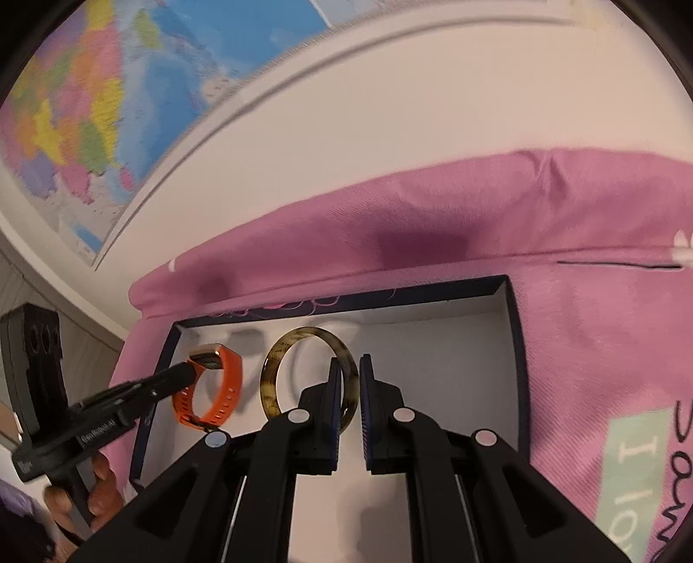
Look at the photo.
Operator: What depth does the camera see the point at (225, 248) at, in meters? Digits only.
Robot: 0.263
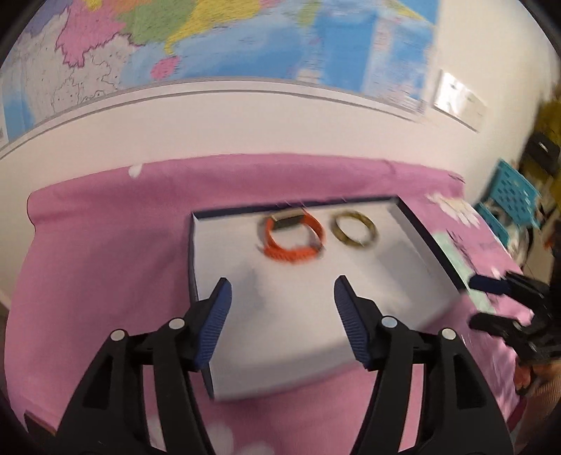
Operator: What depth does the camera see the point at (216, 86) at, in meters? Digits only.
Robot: 0.220
